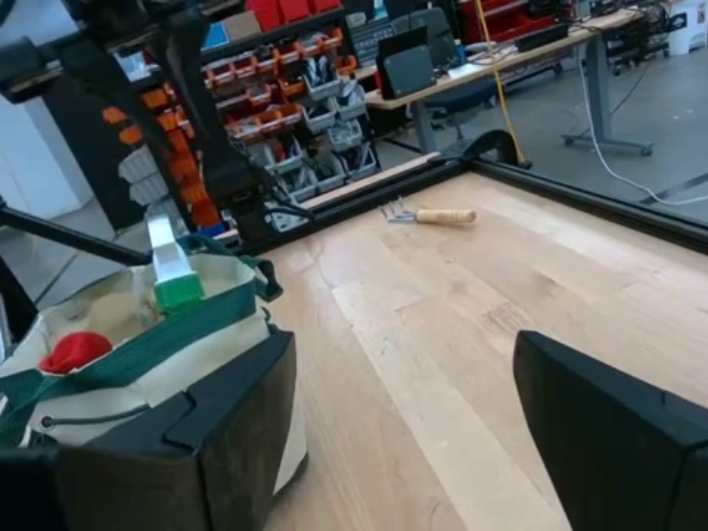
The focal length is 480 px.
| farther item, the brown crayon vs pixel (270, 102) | Can't see any brown crayon. |
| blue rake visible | 0. |
